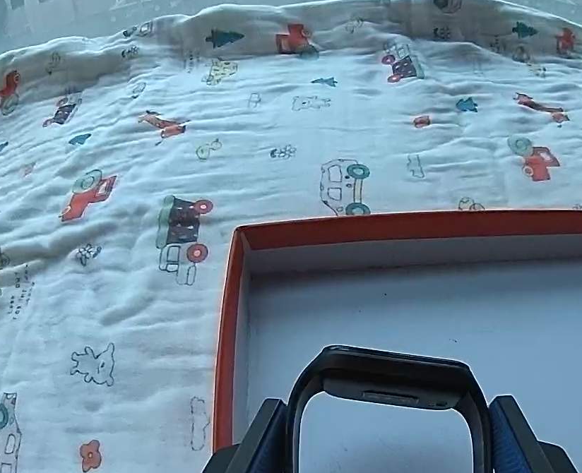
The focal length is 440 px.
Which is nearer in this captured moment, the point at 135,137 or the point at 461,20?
the point at 135,137

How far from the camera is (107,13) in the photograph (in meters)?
0.364

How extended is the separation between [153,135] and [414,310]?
207 mm

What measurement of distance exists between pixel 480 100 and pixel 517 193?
0.102 metres

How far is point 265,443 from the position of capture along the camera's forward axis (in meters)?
0.096

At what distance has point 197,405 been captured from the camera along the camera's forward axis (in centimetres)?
16.3

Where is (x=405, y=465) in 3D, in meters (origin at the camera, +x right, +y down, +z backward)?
(0.039, 0.082, -0.137)

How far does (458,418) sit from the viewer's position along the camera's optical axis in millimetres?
146

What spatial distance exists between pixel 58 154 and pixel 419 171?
0.825 ft

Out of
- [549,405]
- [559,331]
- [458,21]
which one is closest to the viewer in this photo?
[549,405]

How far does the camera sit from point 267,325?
0.184 m

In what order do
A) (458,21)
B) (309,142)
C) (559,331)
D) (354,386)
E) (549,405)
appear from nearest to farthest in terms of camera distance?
(354,386), (549,405), (559,331), (309,142), (458,21)

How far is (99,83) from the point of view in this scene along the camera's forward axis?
0.341 meters

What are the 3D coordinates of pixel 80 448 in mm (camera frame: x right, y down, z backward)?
(-95, 84, -154)

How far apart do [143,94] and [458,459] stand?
1.058 feet

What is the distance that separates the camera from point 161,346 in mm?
183

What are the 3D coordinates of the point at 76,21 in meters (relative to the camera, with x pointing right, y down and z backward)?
(-0.227, -0.218, -0.362)

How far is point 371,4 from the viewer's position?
0.341 meters

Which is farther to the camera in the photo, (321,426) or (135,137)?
(135,137)

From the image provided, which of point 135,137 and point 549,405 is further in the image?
point 135,137

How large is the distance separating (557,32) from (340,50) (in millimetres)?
231

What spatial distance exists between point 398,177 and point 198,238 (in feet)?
0.376

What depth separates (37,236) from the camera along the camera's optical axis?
0.234m
